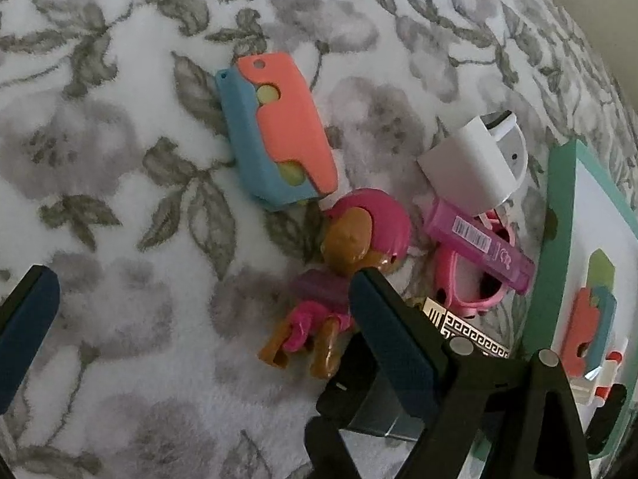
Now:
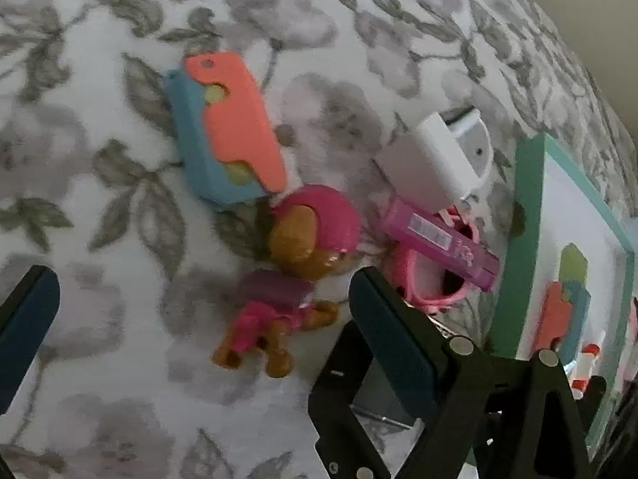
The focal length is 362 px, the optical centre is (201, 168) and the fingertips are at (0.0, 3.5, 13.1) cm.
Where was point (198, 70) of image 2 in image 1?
[250, 70]
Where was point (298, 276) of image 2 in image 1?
[347, 277]
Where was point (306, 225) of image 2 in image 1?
[362, 226]
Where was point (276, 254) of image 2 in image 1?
[329, 255]
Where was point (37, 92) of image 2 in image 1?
[83, 88]
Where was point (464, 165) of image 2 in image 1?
[504, 168]
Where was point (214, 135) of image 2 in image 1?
[267, 134]
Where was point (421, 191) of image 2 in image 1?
[463, 194]
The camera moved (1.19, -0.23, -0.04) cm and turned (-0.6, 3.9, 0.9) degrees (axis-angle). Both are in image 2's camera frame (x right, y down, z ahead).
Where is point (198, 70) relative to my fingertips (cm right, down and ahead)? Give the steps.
Same point in image 1: (250, 70)
Lens distortion: small
Corrected for the turn = (250, 70) rotated by (0.6, -3.9, -0.9) degrees = (224, 66)
Shift in x = 224 − 198 = 26 px
Pixels from centre = 224 − 201 = 23 px
Depth = (focal length × move right − pixels from centre × move ahead) ÷ shift = (362 × 1.19 − 23 × (-0.04)) ÷ 26 = (430.78 − (-0.92)) ÷ 26 = 431.7 ÷ 26 = 16.6 cm
Right of the camera = (x − centre x) × depth ÷ focal length = (198 − 201) × 16.6 ÷ 362 = -0.1 cm
Down from the camera = (y − centre y) × depth ÷ focal length = (70 − 168) × 16.6 ÷ 362 = -4.5 cm
Offset = (right, down, depth) − fingertips = (-0.1, -4.5, 16.6) − (0.0, 3.5, 13.1) = (-0.1, -8.0, 3.5) cm
Would closing now pinch that exact spot? no
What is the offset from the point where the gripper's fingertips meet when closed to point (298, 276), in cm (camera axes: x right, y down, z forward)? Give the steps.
Same point in image 1: (347, 277)
Lens distortion: too large to triangulate
Depth by eye ≈ 13.3 cm
Right of the camera ≈ 3.7 cm
Down from the camera ≈ 4.2 cm
Offset = (right, down, depth) − fingertips = (3.7, 4.2, 13.3) − (0.0, 3.5, 13.1) = (3.7, 0.7, 0.2) cm
Would closing now pinch that exact spot? maybe
